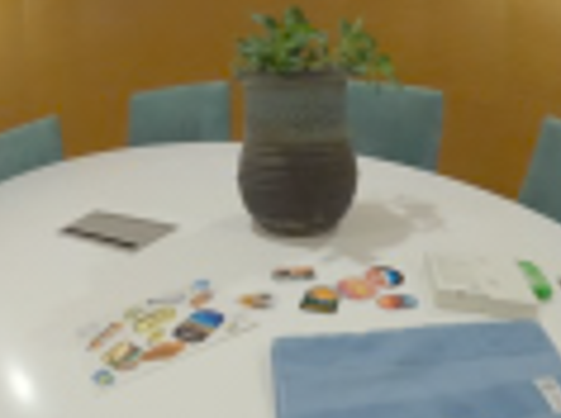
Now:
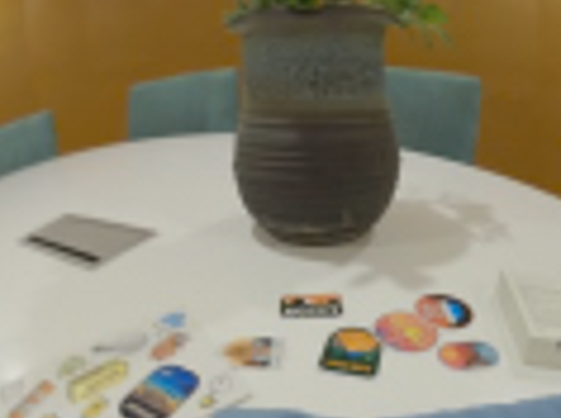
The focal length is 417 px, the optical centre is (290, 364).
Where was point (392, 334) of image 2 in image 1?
[347, 290]
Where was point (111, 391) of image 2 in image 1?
[165, 325]
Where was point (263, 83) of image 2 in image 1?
[262, 122]
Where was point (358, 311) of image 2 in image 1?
[326, 276]
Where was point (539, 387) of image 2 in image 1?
[444, 320]
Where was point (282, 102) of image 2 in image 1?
[275, 136]
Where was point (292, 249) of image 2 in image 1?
[280, 238]
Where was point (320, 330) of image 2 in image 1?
[300, 288]
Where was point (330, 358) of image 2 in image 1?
[306, 303]
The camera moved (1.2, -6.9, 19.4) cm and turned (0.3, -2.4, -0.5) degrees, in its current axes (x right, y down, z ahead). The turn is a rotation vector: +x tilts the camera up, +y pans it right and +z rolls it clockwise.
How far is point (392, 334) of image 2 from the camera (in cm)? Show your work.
Same point in image 1: (347, 290)
Lens distortion: small
Corrected for the turn = (347, 290) rotated by (-0.3, 2.4, 0.5) degrees = (365, 292)
Shift in y = 292 - 334 = -42 px
Pixels from centre = 292 - 364 = -72 px
Depth = (focal length * move down - pixels from centre * move ahead) / shift = (417 * (-6.9) - (-72) * 19.4) / (-42) = (-2877.3 - (-1396.8)) / (-42) = -1480.5 / (-42) = 35.2 cm
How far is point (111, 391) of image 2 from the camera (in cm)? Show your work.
Same point in image 1: (165, 325)
Lens distortion: too large to triangulate
Estimated depth ≈ 31.9 cm
